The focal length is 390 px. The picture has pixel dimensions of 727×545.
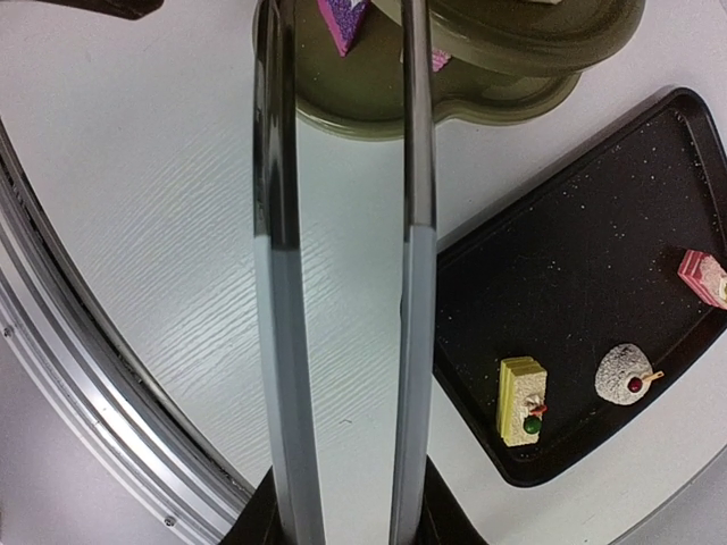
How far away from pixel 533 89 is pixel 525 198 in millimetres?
85

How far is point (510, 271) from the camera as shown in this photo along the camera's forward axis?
278 mm

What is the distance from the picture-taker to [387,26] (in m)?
0.237

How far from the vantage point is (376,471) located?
31.1cm

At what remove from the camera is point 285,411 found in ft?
0.206

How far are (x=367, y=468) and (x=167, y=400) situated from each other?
0.182m

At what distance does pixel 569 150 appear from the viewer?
0.858 feet

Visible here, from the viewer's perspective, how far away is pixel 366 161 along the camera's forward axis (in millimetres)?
261

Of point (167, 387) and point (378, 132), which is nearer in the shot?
point (378, 132)

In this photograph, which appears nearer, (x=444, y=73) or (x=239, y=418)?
(x=444, y=73)

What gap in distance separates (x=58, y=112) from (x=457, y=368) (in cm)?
39.3

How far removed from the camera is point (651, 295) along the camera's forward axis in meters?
0.286

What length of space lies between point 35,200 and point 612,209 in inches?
19.29

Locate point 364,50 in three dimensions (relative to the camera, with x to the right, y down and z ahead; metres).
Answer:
(0.006, -0.154, 0.241)

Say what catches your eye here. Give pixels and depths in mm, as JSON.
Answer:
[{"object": "yellow slice", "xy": [519, 397], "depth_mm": 263}]

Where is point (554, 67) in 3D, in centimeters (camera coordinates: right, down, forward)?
(7.6, -7.9, 12.2)

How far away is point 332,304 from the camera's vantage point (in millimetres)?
281
